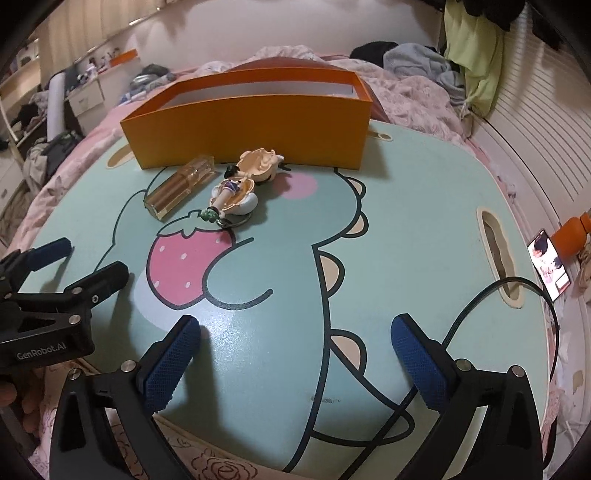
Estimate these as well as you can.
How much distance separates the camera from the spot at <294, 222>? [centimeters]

15.5 cm

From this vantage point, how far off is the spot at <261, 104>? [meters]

0.144 m

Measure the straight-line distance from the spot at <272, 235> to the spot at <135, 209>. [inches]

5.4 in

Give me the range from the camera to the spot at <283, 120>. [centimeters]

15.5 cm

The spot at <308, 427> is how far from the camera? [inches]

3.3 in

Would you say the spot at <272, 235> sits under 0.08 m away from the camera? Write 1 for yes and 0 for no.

0

